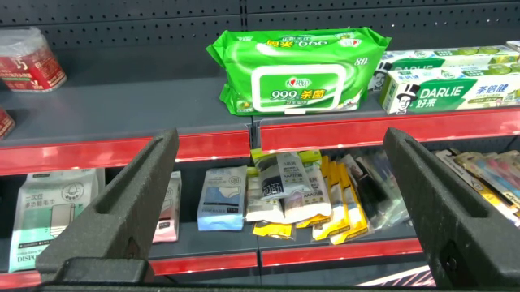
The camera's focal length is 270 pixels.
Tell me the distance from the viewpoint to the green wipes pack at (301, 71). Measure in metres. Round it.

0.27 m

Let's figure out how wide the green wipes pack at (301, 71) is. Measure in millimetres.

92 mm

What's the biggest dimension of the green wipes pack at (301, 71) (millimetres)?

153 mm

